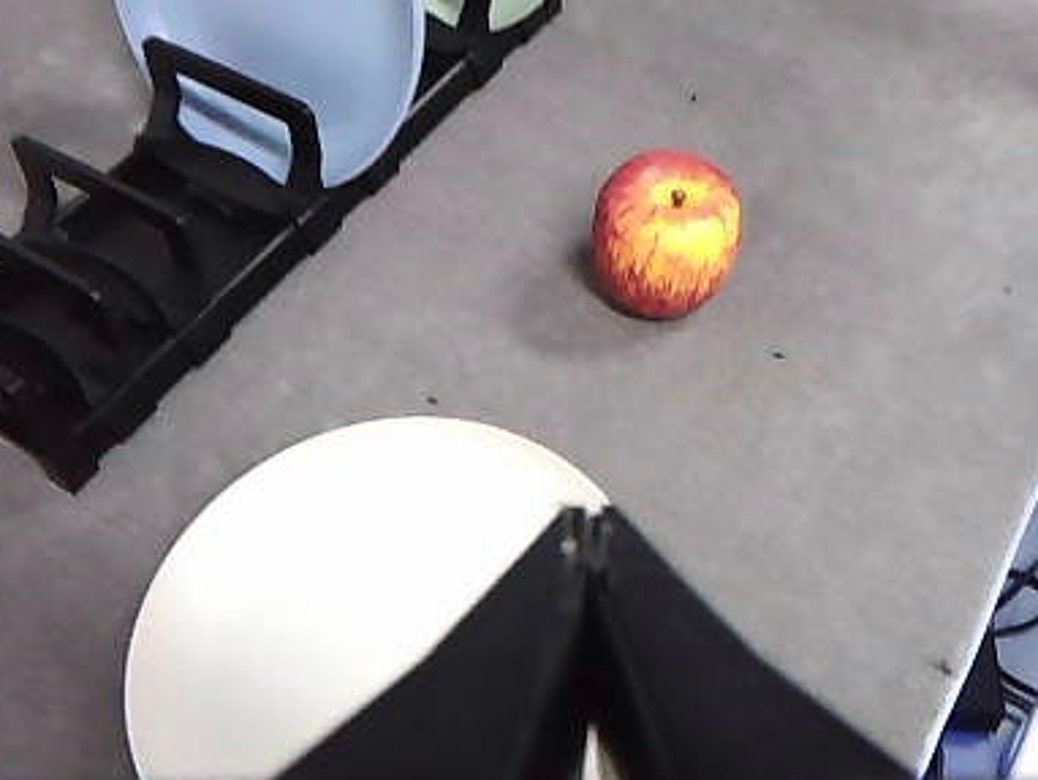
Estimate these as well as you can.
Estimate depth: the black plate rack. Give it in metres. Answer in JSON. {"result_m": 0.569}
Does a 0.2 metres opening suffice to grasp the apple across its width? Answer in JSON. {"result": true}
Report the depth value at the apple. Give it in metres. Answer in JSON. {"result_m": 0.564}
